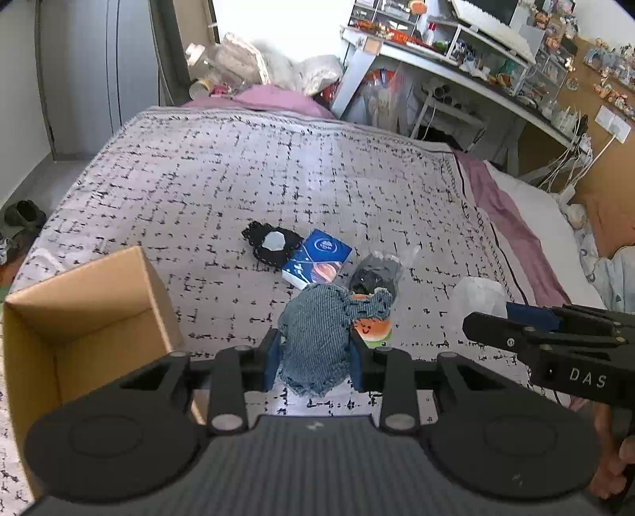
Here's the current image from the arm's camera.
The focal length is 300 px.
- How far is the orange smiley plush at (373, 328) located from the open cardboard box at (79, 318)? Measure in centimetres.
- 28.4 cm
- How far into the scene is the orange smiley plush at (373, 328), counting from the camera? Measure in centimetres.
- 27.5 cm
- Need depth of the open cardboard box at (79, 318) from the camera. Measure in centimetres.
- 21.0 cm
- Find the depth of the blue packet at (318, 258). Measure in centimetres.
- 32.1 cm
- Compare the depth of the cluttered desk at (457, 60) and the spot at pixel (390, 199). Which is farther?
- the cluttered desk at (457, 60)
- distance camera the patterned bedspread at (278, 171)
Measure in centimetres.
- 47.1 cm
- Judge whether the spot at pixel (114, 345) lies more than 9.8 cm away from the camera.
- yep
- Under 10 cm from the camera, the blue-grey knitted cloth at (318, 337)?
- nope
